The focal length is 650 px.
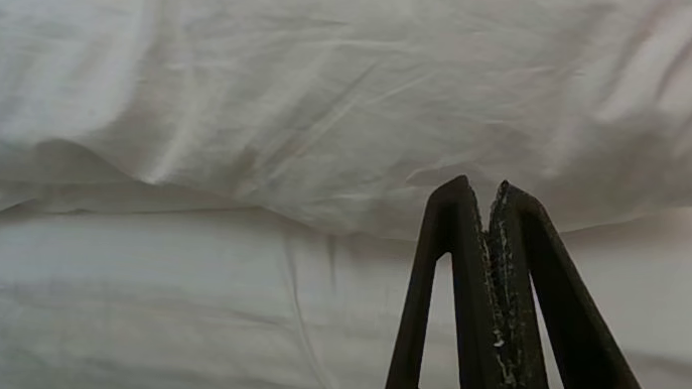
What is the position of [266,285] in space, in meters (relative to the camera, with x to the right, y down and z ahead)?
(-0.050, 0.060, 0.435)

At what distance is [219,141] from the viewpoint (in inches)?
13.92

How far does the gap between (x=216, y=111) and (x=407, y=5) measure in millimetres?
115

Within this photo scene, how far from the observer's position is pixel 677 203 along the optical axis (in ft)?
1.077

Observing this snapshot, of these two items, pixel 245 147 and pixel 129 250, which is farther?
pixel 129 250

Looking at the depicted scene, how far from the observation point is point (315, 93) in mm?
322

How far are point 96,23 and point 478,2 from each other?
0.698 ft

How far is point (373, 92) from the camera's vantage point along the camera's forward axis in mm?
312

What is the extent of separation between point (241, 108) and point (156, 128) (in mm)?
63

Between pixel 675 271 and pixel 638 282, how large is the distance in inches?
1.00

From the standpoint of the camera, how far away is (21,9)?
0.383m

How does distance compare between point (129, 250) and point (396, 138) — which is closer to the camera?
point (396, 138)

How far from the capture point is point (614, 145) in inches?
11.59

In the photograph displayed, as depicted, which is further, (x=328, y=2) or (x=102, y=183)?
(x=102, y=183)

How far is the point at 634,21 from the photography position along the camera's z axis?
280 millimetres

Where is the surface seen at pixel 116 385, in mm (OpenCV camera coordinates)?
(-163, 138, 489)

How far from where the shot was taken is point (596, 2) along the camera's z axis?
0.278 meters

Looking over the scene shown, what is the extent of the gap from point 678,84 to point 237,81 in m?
0.211

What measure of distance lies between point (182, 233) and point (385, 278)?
145 mm

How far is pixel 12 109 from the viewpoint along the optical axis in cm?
38.9

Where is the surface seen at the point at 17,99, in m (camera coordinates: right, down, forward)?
(-0.176, -0.051, 0.387)
